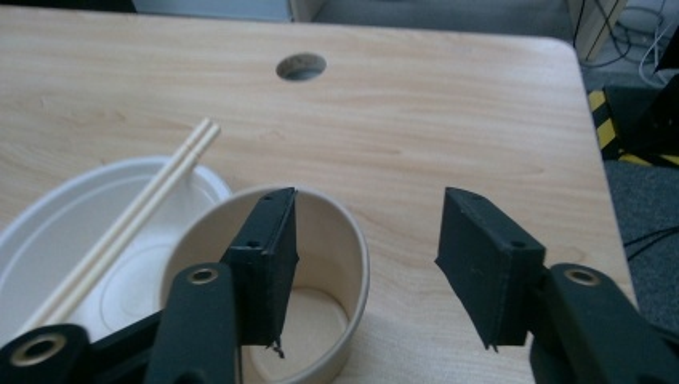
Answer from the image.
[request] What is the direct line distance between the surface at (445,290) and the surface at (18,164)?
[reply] 35cm.
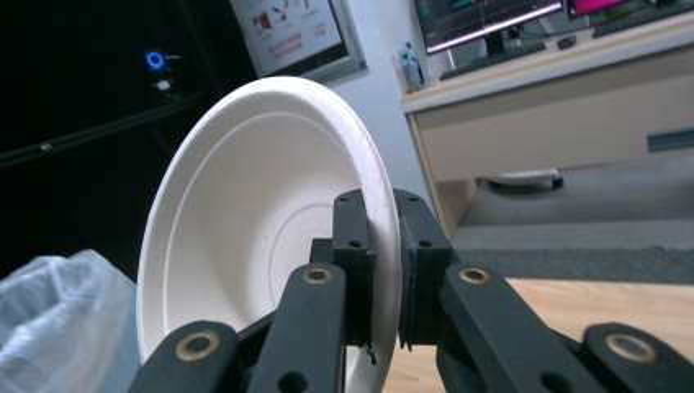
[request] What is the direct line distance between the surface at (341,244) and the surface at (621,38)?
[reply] 145cm.
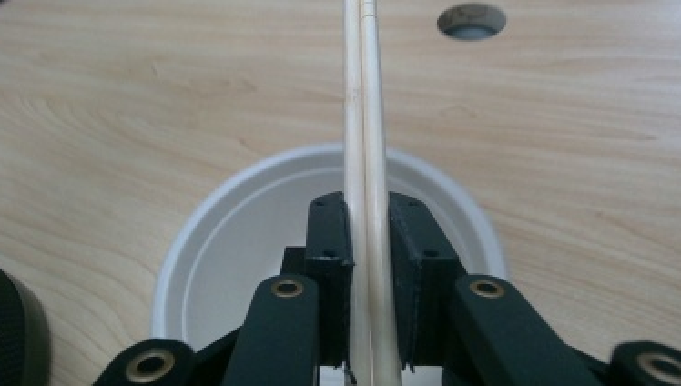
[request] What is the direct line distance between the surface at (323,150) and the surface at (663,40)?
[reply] 24cm.
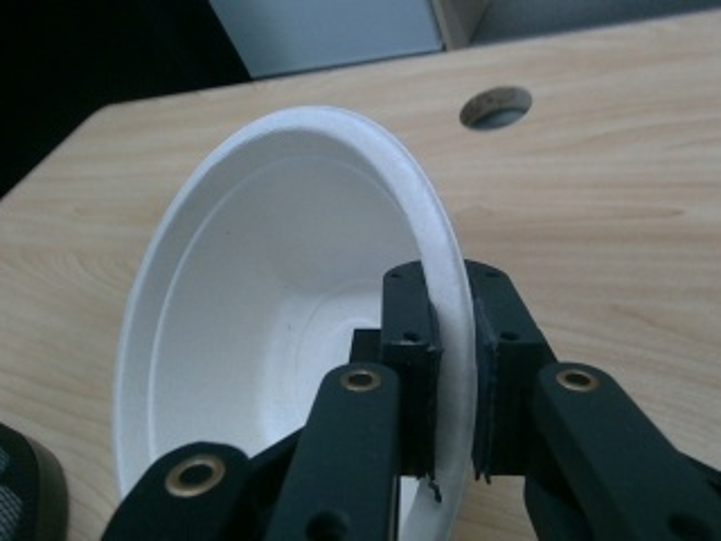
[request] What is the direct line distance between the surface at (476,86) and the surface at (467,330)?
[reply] 31cm.
